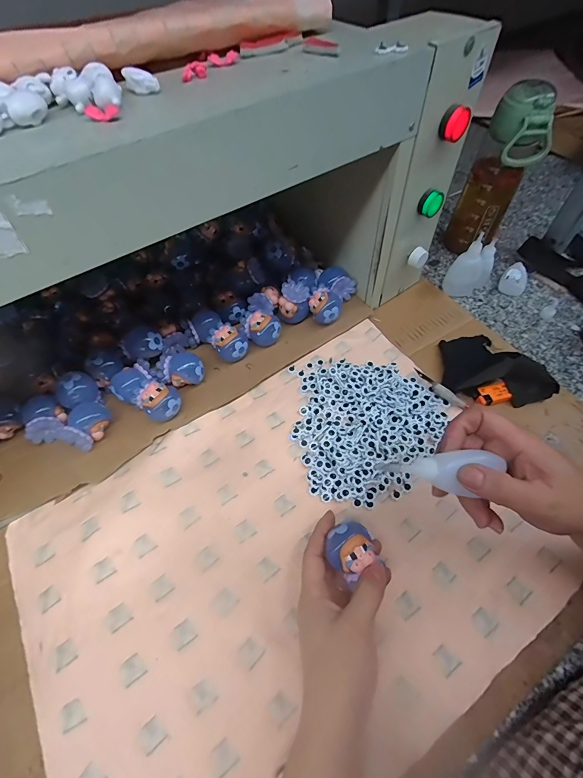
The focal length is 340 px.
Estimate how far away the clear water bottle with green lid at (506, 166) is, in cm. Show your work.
Opposite edges: (531, 79), (458, 255)
Physical size ≈ 26.9 cm
Apparent size = √((531 − 458)² + (255 − 79)²) = 191 px
Depth = focal length × physical size ÷ apparent size = 340 × 26.9 ÷ 191 = 47.9 cm
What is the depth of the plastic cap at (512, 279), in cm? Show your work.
Opposite edges: (515, 262), (515, 296)
Physical size ≈ 5.2 cm
Apparent size = 296 − 262 = 34 px
Depth = focal length × physical size ÷ apparent size = 340 × 5.2 ÷ 34 = 52.0 cm
